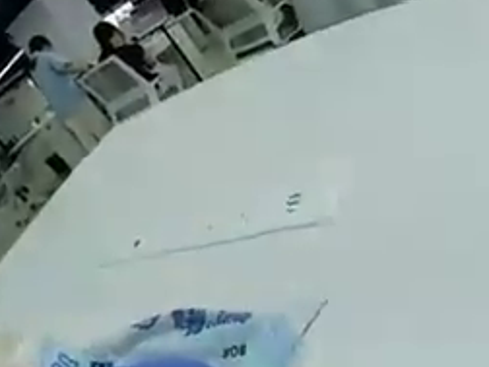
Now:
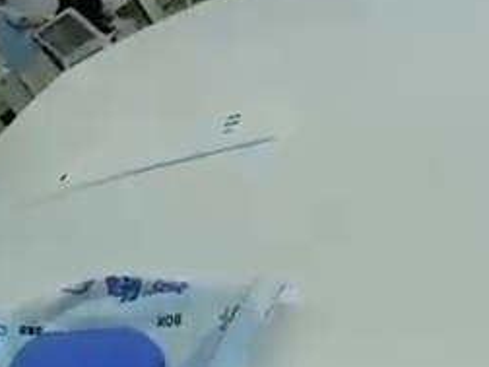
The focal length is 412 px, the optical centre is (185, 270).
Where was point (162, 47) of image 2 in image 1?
[212, 105]
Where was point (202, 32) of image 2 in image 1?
[254, 94]
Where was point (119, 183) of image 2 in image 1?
[194, 251]
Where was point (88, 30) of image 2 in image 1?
[132, 77]
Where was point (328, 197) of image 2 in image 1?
[382, 273]
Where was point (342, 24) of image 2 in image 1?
[385, 93]
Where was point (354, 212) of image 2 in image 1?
[403, 288]
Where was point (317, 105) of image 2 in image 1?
[369, 184]
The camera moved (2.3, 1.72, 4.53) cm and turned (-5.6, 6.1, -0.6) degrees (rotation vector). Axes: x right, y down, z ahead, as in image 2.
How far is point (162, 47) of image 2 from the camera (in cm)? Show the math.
In image 1: (212, 105)
Lens distortion: too large to triangulate
Estimated depth ≈ 59.1 cm
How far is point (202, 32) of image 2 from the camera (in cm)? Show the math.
In image 1: (254, 94)
Lens distortion: too large to triangulate
Estimated depth ≈ 53.7 cm
